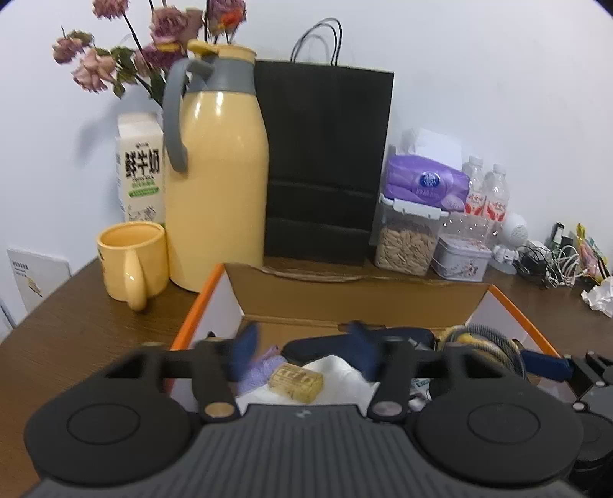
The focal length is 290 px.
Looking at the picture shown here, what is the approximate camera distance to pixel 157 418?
0.05m

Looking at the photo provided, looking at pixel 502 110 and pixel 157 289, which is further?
pixel 502 110

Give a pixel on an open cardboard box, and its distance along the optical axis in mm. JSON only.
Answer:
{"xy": [356, 297], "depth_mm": 307}

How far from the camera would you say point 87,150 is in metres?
0.52

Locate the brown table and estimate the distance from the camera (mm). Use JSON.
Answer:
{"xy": [69, 330], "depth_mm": 242}

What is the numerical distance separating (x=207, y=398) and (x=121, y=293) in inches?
12.39

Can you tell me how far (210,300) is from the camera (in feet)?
0.78

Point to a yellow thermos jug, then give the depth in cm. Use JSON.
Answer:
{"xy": [217, 169], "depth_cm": 29.8}

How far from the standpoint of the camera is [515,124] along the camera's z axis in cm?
46.1

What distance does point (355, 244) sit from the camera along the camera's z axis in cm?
47.2

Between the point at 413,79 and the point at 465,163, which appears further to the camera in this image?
the point at 465,163

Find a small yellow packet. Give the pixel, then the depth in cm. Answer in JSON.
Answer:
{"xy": [296, 382], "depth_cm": 16.9}

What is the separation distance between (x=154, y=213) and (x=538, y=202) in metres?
0.84

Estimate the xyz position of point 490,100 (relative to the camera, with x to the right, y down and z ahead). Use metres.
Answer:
(0.397, -0.333, 0.448)

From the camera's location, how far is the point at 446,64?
42.9 centimetres

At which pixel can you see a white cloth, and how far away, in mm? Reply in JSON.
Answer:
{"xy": [337, 370], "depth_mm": 186}

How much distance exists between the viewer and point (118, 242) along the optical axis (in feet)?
1.10

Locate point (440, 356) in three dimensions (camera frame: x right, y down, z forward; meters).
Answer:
(0.049, 0.036, 0.090)

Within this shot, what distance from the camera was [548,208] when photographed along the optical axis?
0.53 m

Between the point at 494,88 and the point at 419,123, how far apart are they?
0.710 feet

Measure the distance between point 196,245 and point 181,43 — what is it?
0.28 meters

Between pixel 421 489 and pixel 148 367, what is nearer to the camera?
pixel 421 489
